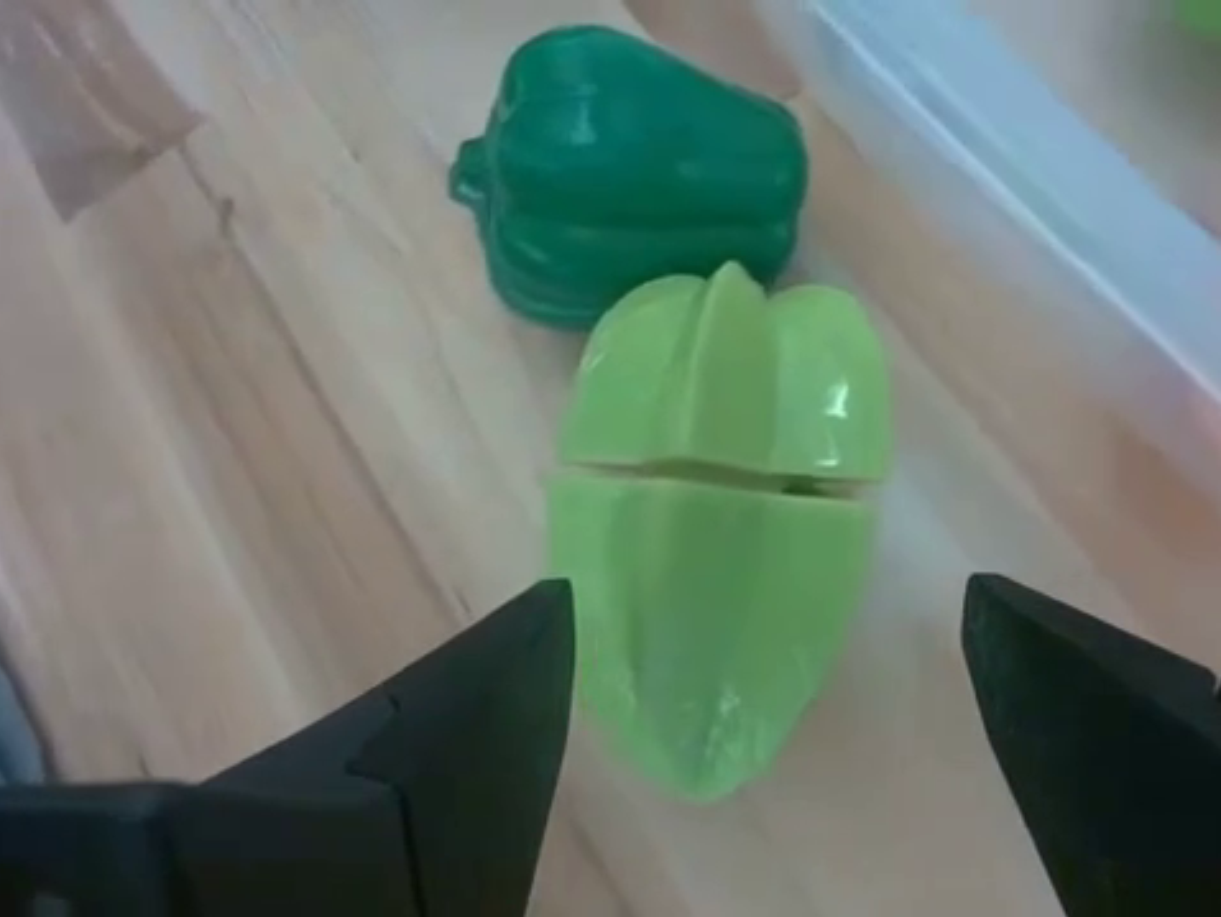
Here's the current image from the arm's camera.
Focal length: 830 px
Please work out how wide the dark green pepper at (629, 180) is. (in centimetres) 5.1cm
